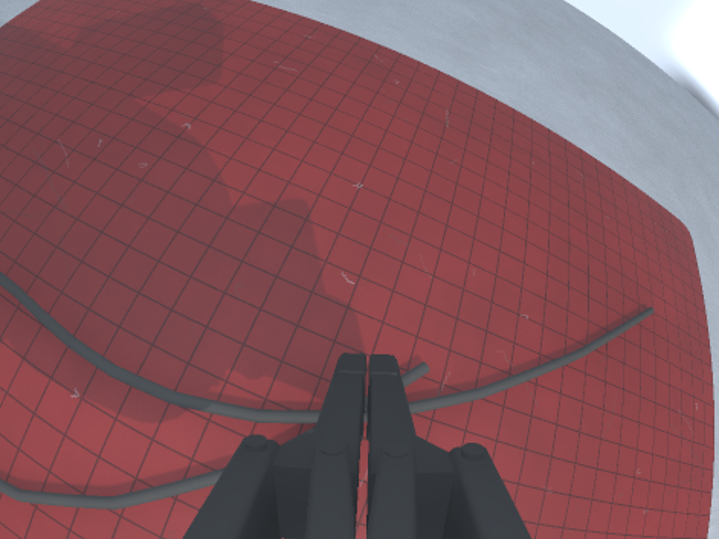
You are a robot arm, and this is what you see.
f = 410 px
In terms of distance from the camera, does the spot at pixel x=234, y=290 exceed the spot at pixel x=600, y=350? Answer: no
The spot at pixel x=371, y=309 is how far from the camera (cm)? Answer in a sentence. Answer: Seen from the camera, the spot at pixel x=371, y=309 lies at a depth of 15.8 centimetres.
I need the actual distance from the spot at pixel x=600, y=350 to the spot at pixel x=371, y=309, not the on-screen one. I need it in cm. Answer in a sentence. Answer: The spot at pixel x=600, y=350 and the spot at pixel x=371, y=309 sit about 12.4 centimetres from each other.
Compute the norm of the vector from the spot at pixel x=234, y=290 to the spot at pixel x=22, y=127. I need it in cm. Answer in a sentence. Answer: The distance from the spot at pixel x=234, y=290 to the spot at pixel x=22, y=127 is 15.4 centimetres.
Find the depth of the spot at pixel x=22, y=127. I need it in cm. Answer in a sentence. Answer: The spot at pixel x=22, y=127 has a depth from the camera of 15.1 centimetres.
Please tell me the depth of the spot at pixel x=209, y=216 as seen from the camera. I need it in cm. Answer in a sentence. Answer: The camera's distance to the spot at pixel x=209, y=216 comes out to 15.8 centimetres.
